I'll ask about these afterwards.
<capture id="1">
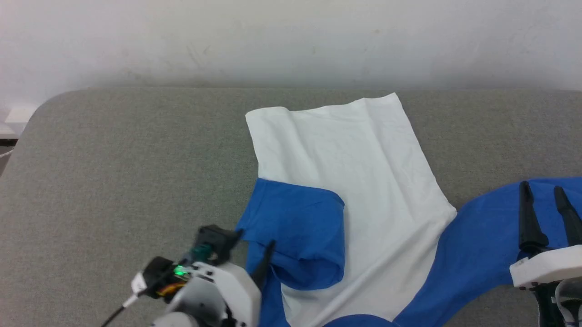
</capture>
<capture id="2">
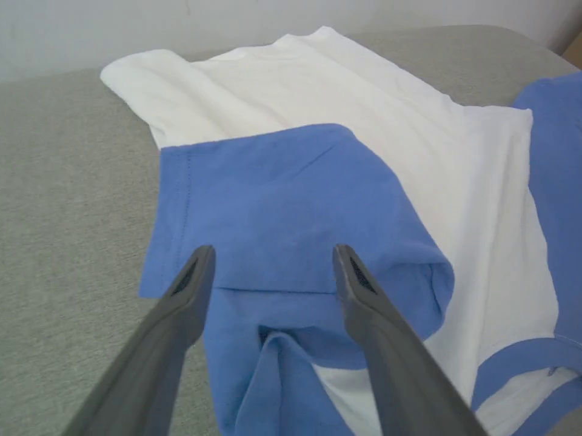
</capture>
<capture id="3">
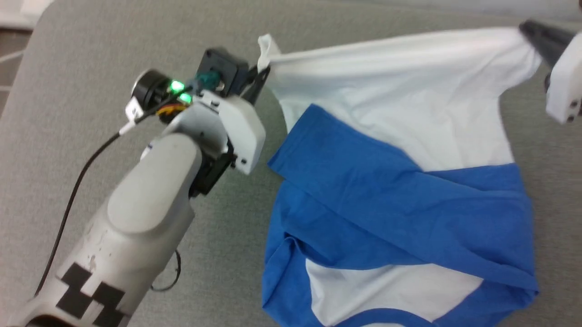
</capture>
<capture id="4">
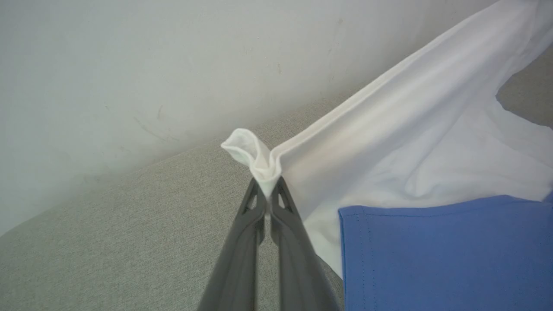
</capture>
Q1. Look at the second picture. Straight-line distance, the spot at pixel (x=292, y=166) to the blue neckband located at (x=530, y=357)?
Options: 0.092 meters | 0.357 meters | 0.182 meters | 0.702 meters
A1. 0.182 meters

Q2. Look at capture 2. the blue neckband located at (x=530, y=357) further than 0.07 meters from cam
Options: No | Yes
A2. Yes

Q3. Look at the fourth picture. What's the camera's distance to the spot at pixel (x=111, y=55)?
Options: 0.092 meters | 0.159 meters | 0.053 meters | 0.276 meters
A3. 0.276 meters

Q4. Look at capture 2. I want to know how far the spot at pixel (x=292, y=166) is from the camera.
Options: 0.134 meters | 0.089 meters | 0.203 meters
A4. 0.203 meters

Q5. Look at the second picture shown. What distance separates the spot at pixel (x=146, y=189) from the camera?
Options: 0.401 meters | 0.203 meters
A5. 0.203 meters

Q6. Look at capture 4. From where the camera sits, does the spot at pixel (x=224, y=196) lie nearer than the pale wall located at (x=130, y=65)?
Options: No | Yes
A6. Yes

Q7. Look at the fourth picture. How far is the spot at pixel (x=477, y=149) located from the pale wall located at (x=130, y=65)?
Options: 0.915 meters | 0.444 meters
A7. 0.444 meters

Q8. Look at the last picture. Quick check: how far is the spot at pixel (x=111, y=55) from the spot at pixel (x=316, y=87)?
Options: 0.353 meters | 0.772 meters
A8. 0.353 meters

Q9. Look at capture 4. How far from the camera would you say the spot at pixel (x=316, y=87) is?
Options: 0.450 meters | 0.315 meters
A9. 0.450 meters

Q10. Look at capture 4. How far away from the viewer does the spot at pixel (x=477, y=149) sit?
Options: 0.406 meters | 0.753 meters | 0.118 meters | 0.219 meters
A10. 0.219 meters

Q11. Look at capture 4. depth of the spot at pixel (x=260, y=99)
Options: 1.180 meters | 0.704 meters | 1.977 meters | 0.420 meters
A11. 0.420 meters

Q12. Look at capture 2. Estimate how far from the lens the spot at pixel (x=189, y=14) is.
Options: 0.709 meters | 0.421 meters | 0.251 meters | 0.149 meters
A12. 0.421 meters

